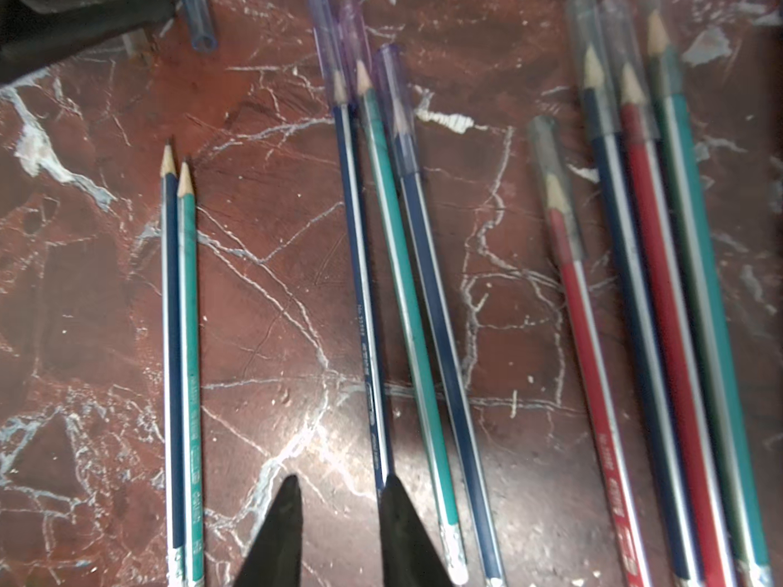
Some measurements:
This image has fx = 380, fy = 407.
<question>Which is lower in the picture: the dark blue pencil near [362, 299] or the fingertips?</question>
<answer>The fingertips are lower in the picture.</answer>
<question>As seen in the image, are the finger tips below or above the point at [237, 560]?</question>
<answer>In the image, the finger tips are above the point at [237, 560].</answer>
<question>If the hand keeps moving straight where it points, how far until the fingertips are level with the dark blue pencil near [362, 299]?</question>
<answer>Looks like 6 centimeters.</answer>
